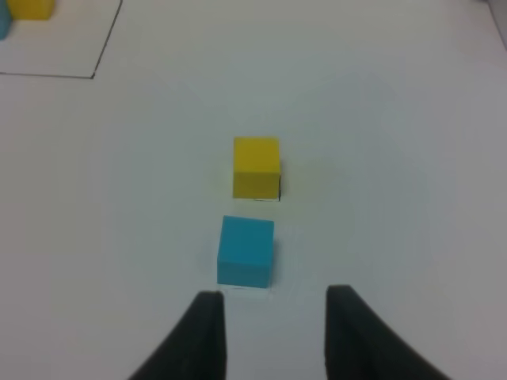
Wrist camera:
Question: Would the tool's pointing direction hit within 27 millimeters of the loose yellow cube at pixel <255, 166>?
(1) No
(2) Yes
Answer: 1

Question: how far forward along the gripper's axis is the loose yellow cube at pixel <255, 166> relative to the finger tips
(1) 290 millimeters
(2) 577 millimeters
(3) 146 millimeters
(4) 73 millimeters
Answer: 1

